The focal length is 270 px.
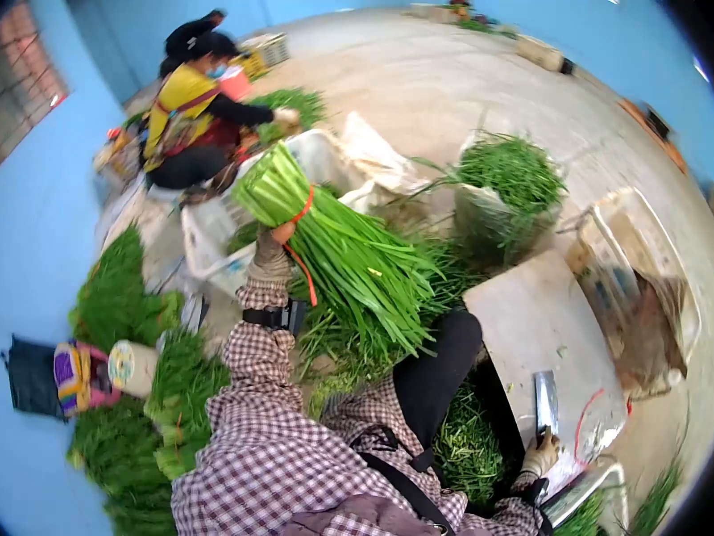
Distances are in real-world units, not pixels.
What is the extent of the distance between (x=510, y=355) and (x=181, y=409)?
44.46 inches

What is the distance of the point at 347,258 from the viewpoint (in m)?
0.357

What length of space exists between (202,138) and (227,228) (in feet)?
1.470

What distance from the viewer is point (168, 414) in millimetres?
783

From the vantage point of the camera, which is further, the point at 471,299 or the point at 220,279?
the point at 220,279

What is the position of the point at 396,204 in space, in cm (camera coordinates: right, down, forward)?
(18.2, -29.0, 122.8)

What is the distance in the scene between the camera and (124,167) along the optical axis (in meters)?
1.651

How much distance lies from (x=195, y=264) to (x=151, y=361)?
0.569m

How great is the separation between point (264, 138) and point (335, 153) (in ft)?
1.451

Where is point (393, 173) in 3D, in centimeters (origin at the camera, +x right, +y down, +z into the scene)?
(16.5, -41.2, 114.2)

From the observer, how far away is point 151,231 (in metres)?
1.376

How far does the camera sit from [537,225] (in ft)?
2.917

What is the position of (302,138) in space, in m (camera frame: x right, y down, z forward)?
(-0.222, -0.547, 1.050)

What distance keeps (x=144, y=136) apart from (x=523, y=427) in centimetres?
181.2

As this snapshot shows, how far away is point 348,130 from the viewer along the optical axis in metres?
1.088

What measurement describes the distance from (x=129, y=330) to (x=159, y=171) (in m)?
0.793

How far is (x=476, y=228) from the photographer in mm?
1058

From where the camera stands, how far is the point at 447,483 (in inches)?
19.63

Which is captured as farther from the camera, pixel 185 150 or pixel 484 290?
pixel 185 150

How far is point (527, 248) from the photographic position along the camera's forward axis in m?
1.025

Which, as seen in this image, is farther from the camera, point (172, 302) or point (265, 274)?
point (172, 302)

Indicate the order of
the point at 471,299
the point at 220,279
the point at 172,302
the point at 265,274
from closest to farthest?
the point at 265,274 < the point at 471,299 < the point at 220,279 < the point at 172,302

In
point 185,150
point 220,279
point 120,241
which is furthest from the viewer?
point 120,241
